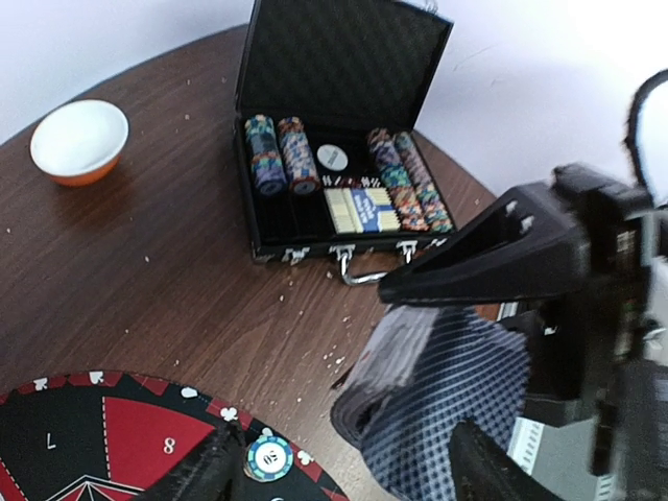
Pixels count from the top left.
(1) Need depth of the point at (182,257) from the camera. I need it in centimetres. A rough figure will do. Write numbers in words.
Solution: thirty-four centimetres
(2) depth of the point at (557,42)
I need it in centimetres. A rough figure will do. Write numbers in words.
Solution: forty-four centimetres
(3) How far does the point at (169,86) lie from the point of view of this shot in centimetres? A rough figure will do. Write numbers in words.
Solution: forty-four centimetres
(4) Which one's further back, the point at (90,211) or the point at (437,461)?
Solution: the point at (90,211)
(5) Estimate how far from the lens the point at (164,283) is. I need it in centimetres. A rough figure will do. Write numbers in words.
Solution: thirty-two centimetres
